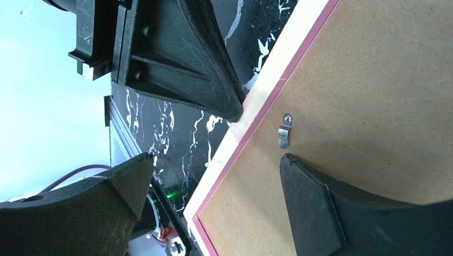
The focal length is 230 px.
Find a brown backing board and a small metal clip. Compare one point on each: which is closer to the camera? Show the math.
Brown backing board: at (365, 96), depth ≈ 11.0 cm
Small metal clip: at (287, 122), depth ≈ 14.7 cm
Depths: 11.0 < 14.7
Closer to the camera: brown backing board
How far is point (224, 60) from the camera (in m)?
0.153
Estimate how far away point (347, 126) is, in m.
0.119
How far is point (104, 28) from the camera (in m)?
0.125
